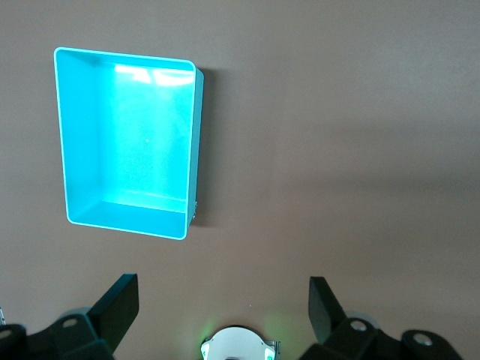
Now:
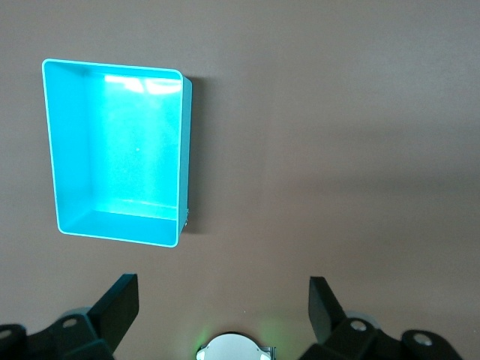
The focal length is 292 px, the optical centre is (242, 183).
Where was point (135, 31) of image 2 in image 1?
[147, 21]
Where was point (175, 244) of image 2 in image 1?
[183, 237]
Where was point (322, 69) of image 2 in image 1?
[337, 63]
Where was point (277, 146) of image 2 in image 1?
[288, 141]
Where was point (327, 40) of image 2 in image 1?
[342, 34]
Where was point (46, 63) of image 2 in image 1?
[58, 51]
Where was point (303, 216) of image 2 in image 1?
[312, 212]
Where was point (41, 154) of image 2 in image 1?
[51, 144]
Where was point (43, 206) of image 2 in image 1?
[52, 196]
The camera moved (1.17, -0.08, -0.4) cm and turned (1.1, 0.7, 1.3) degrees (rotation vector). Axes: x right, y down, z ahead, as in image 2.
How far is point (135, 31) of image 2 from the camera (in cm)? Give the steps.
Match in image 1: (147, 21)
Lens distortion: small
Corrected for the turn = (147, 21) rotated by (-1.1, -0.7, -1.3) degrees = (140, 30)
Disparity in x = 140 - 135 = 5 px, too small to triangulate
Estimated depth ≈ 55.0 cm
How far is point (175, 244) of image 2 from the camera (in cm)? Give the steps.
Match in image 1: (183, 237)
Lens distortion: small
Corrected for the turn = (183, 237) rotated by (-1.1, -0.7, -1.3) degrees = (180, 244)
Disparity in x = 180 - 175 = 5 px, too small to triangulate
Estimated depth ≈ 55.4 cm
